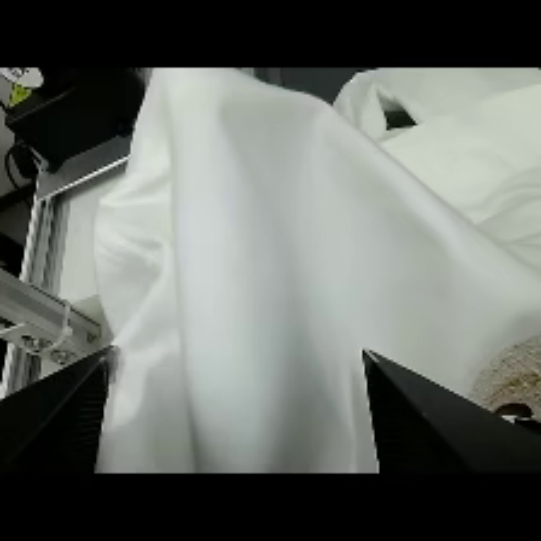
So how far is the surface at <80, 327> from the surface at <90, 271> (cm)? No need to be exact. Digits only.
9
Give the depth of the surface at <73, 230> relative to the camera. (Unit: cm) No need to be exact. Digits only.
61
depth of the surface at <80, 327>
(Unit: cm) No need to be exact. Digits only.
50
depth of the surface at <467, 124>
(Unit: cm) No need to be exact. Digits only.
40
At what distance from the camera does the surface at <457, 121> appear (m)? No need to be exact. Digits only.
0.41
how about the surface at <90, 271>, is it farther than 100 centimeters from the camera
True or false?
false
